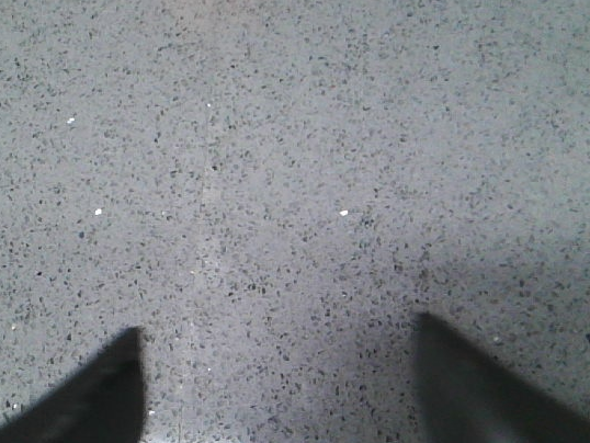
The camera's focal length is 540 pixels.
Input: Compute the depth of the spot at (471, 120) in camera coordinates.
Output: about 27.1 cm
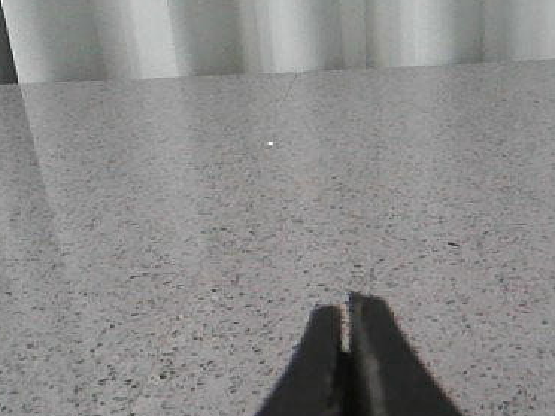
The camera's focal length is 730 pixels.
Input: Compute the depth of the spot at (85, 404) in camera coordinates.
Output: about 27.9 cm
